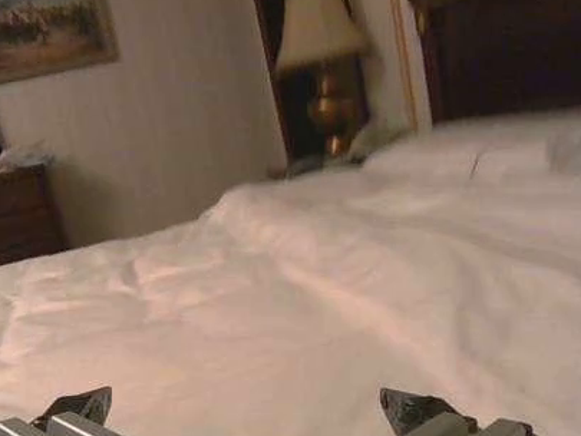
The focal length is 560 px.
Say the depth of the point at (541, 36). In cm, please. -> 178.2 cm
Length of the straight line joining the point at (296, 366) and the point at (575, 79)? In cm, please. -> 143.0 cm
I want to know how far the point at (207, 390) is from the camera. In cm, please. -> 64.5 cm
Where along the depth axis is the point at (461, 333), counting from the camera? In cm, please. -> 59.7 cm
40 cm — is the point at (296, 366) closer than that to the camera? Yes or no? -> no
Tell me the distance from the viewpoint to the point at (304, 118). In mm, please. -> 3836 mm
